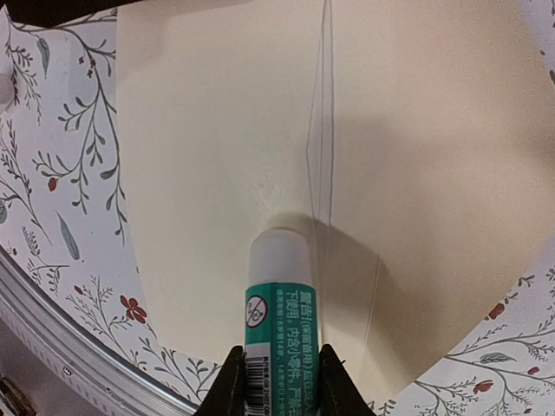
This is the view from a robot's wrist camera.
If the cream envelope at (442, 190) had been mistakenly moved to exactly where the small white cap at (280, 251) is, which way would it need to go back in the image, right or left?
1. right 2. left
1
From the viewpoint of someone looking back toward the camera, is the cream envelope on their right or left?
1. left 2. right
1
